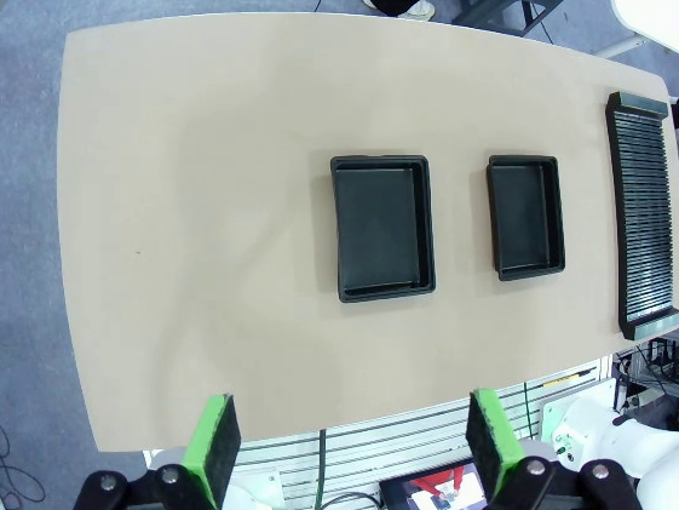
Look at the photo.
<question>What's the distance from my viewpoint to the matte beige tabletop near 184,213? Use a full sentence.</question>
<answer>The distance from the camera to the matte beige tabletop near 184,213 is 53.7 centimetres.</answer>
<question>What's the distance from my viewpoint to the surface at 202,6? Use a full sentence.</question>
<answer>The distance from the camera to the surface at 202,6 is 132.3 centimetres.</answer>
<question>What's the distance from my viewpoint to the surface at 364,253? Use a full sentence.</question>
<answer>The distance from the camera to the surface at 364,253 is 59.8 centimetres.</answer>
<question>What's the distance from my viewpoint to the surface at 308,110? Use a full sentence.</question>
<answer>The distance from the camera to the surface at 308,110 is 56.9 centimetres.</answer>
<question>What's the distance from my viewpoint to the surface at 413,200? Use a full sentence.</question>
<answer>The distance from the camera to the surface at 413,200 is 61.0 centimetres.</answer>
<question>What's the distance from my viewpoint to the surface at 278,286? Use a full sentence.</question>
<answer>The distance from the camera to the surface at 278,286 is 57.1 centimetres.</answer>
